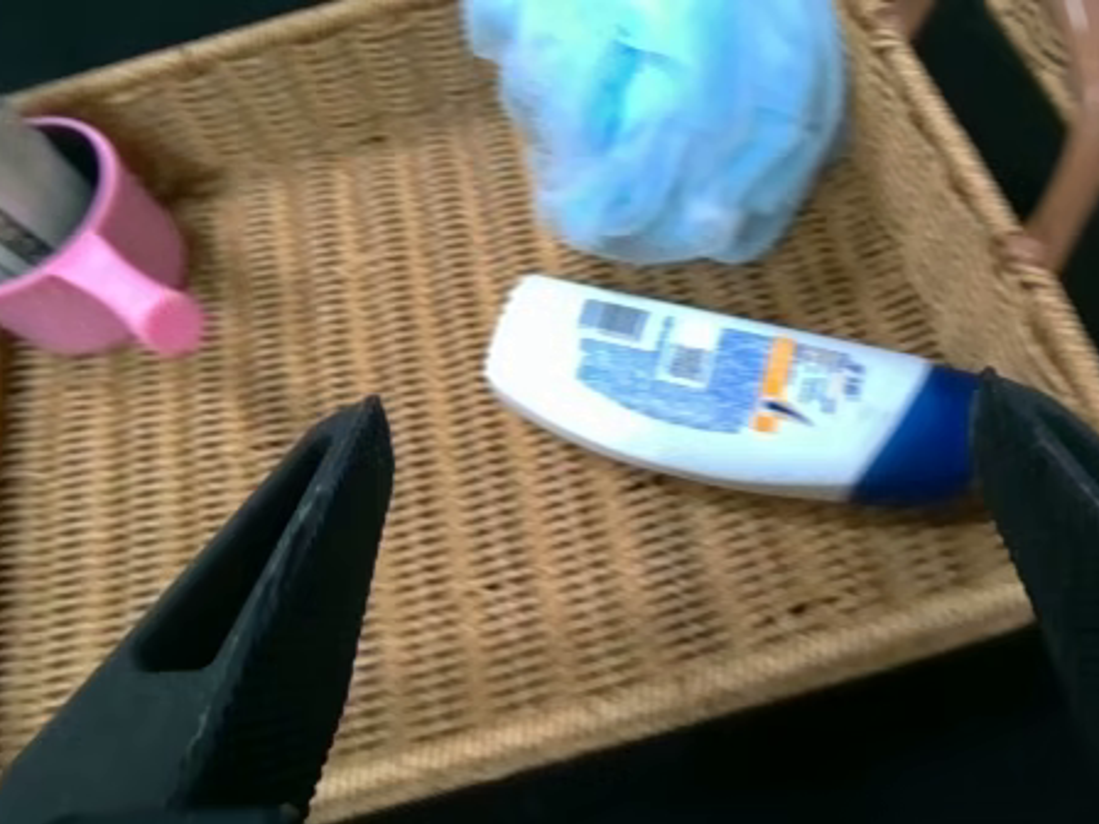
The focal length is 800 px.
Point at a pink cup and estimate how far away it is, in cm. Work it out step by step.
Location: (116, 258)
Opposite edges: (13, 331), (150, 197)
Span in pixels = √((150 - 13)² + (331 - 197)²) = 192 px
Actual span ≈ 7.5 cm
Distance from the camera = focal length × actual span / span in pixels = 800 × 7.5 / 192 = 31.2 cm
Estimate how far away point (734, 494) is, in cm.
28.9
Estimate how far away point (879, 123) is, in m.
0.297
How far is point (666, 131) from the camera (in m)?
0.243
